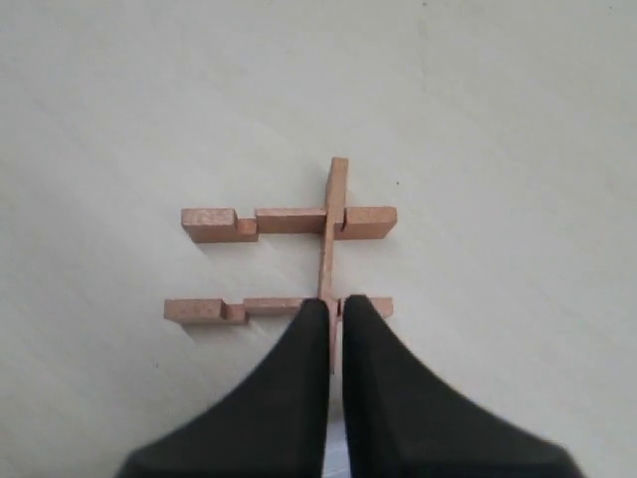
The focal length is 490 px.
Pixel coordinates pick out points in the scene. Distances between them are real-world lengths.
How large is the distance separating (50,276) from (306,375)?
0.458 feet

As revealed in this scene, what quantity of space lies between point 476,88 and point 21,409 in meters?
0.217

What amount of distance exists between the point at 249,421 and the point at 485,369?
140mm

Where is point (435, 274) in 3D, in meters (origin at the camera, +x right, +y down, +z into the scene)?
(0.046, 0.021, 0.192)

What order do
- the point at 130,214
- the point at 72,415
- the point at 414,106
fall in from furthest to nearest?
the point at 414,106 > the point at 130,214 > the point at 72,415

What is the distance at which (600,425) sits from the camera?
0.591ft

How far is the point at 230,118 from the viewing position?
20.6 cm

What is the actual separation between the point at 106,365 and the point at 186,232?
5.5cm

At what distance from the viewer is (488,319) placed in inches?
7.42

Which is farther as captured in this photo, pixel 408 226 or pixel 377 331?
pixel 408 226

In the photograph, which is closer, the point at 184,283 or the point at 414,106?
the point at 184,283

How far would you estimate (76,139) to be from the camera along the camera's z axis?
0.648 feet

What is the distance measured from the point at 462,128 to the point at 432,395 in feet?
0.528

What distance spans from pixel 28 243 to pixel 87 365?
5.1 cm

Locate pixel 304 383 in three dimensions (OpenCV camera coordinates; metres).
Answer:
(-0.002, 0.026, 0.077)

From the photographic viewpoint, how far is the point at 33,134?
197 millimetres

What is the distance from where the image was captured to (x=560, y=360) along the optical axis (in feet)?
0.610

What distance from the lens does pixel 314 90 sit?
0.213 meters

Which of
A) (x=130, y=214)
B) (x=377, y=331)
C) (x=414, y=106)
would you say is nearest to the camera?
(x=377, y=331)

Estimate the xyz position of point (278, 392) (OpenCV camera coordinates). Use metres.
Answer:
(-0.006, 0.026, 0.074)

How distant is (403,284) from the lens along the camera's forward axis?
0.623 feet

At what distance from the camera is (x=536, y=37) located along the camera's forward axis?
23.0 centimetres
